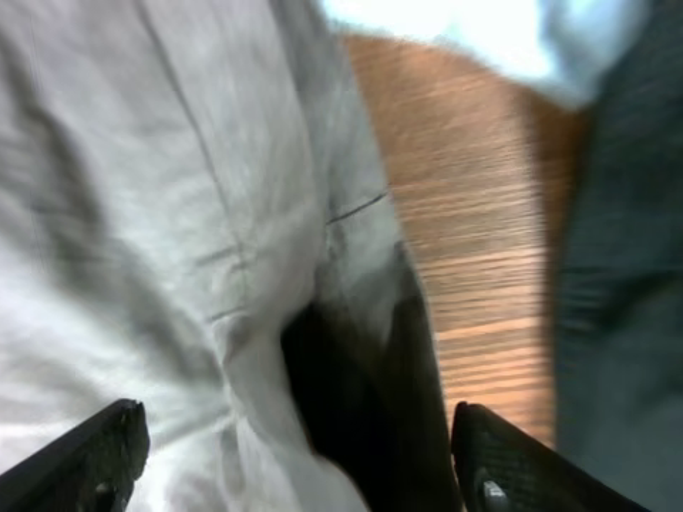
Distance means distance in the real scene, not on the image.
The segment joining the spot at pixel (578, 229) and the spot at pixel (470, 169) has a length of 0.032 m.
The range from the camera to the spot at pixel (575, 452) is 0.165 m.
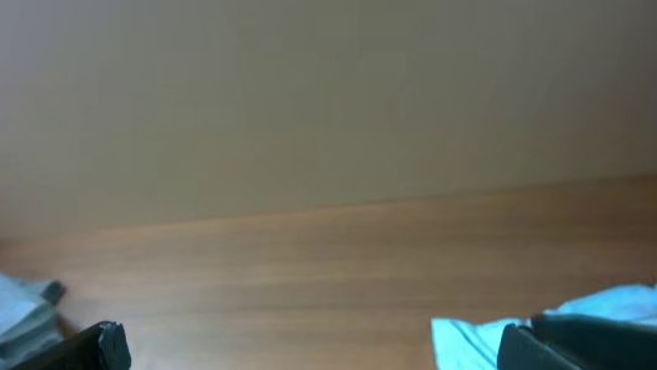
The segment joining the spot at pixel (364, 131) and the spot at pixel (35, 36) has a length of 0.516 m.
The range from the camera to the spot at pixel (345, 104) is 0.604 m.
